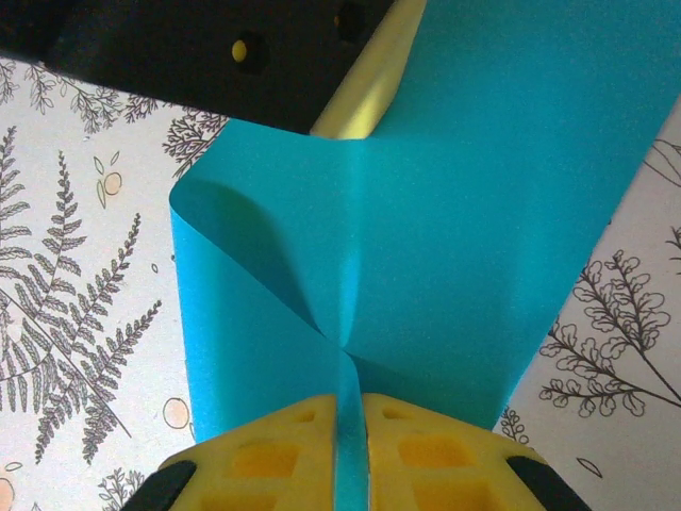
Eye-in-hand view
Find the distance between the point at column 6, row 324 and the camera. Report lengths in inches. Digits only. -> 5.3
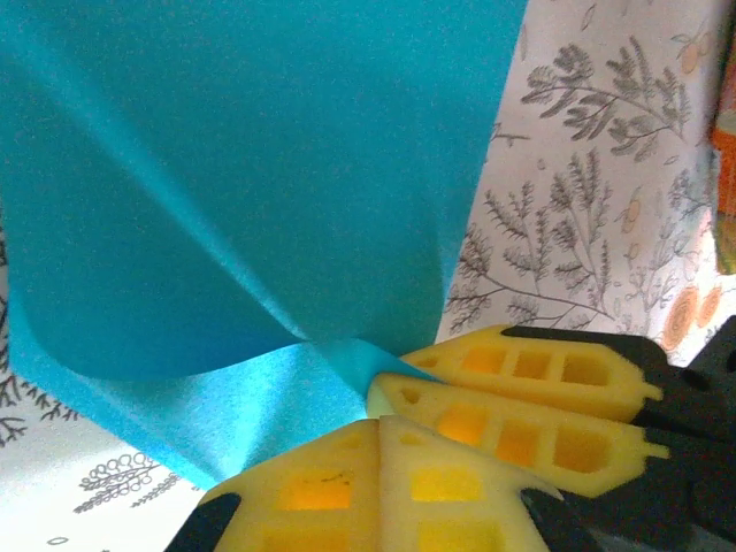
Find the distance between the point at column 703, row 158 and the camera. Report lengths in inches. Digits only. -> 8.0
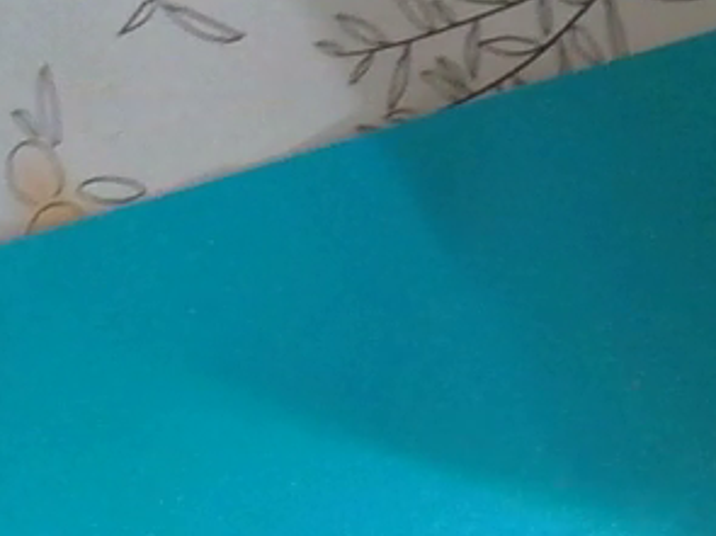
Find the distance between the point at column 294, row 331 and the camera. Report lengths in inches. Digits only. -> 4.6
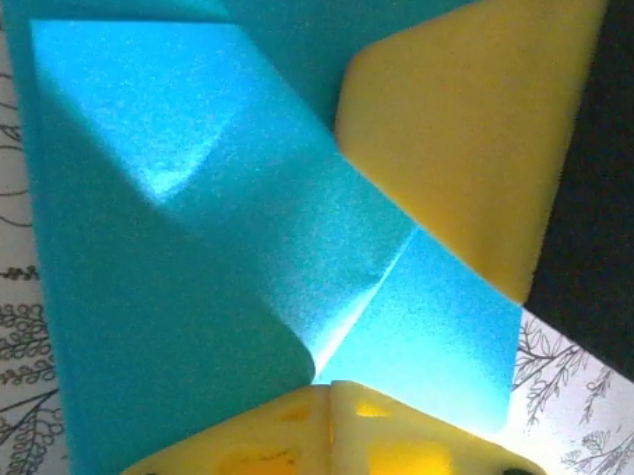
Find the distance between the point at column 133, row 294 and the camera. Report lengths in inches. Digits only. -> 3.0
